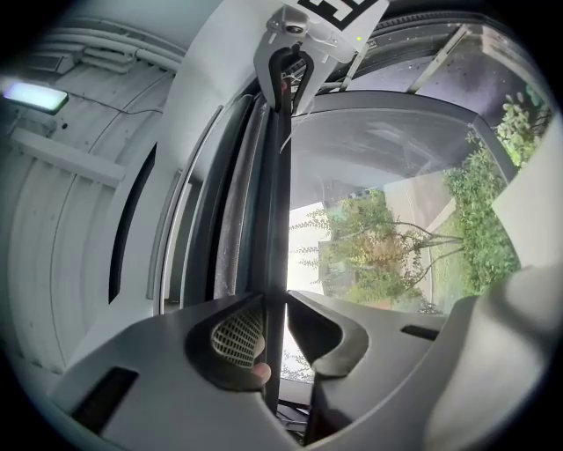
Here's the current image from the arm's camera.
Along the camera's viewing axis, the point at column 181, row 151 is 54.2cm out.
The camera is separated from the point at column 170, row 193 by 64.2cm.
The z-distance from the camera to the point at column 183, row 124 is 39.9cm.
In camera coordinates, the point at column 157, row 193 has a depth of 59.7cm.
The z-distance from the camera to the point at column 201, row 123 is 41.2cm.
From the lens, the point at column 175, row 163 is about 61.4cm away.
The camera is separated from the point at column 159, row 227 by 57.5cm.
